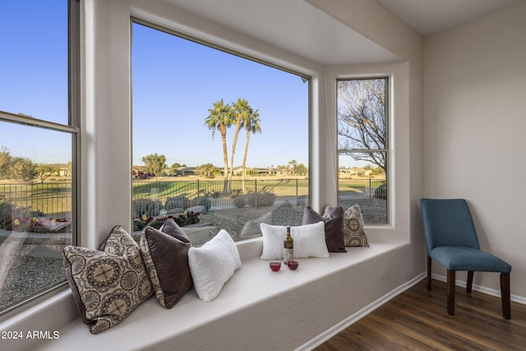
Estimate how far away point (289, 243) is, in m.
2.227
